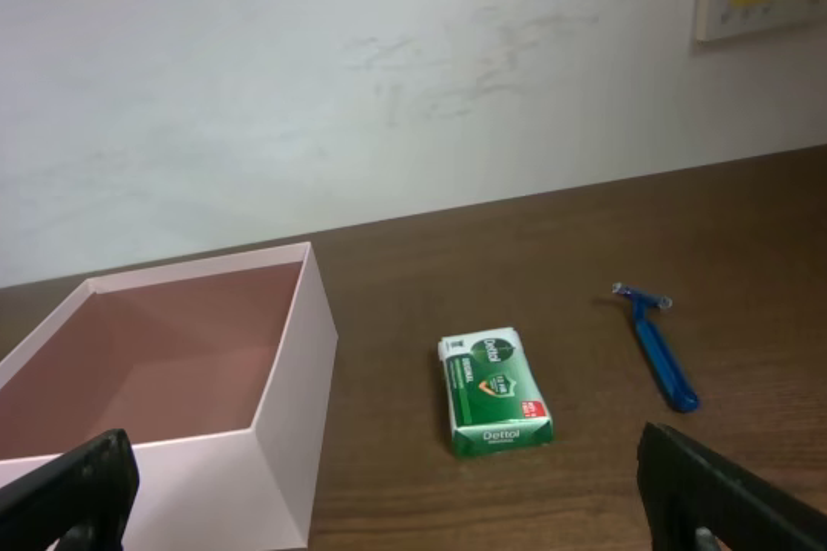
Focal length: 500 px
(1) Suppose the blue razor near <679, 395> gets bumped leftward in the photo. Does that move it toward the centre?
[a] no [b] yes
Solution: b
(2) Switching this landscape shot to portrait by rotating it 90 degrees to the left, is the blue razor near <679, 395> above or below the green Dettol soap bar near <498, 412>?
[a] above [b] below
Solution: a
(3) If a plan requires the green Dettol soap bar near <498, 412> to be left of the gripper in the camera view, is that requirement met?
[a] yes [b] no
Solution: b
